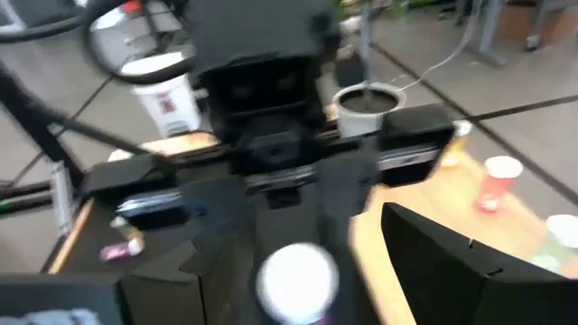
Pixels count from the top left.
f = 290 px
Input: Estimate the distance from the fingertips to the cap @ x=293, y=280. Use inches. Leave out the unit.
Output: 1.0
